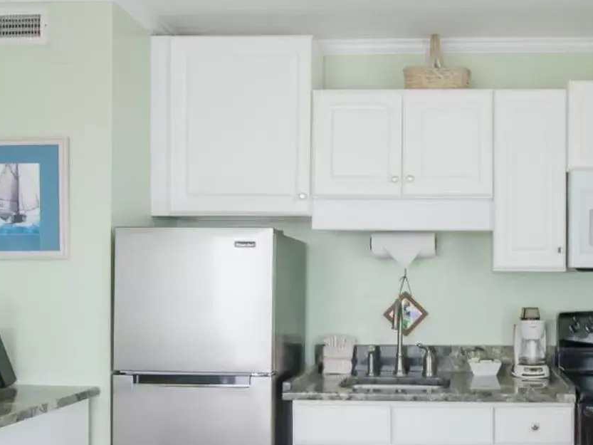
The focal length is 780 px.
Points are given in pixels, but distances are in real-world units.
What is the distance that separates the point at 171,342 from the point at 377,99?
1284 millimetres

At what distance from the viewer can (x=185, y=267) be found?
2900 millimetres

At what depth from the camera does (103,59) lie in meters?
3.03

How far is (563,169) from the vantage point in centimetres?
314

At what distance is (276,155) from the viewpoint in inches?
127

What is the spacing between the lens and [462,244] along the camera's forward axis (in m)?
3.52

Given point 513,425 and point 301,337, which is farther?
point 301,337

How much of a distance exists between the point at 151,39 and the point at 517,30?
1.53 metres

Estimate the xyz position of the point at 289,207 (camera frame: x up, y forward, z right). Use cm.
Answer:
(6, 324, -2)

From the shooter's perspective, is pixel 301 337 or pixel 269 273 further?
pixel 301 337

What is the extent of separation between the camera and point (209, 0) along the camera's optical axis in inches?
125

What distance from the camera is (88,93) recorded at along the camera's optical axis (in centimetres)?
304

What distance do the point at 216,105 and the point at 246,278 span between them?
799mm

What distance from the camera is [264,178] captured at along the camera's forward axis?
3236 millimetres

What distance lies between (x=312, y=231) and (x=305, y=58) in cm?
79

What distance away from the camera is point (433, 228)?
322 centimetres

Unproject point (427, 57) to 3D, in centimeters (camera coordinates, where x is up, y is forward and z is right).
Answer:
(73, 354, 59)

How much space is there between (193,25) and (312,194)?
0.90 m

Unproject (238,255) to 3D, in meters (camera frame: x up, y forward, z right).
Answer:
(-0.12, 2.88, -0.21)

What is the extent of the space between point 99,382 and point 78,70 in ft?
3.80

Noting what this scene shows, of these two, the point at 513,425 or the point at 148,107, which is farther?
the point at 148,107
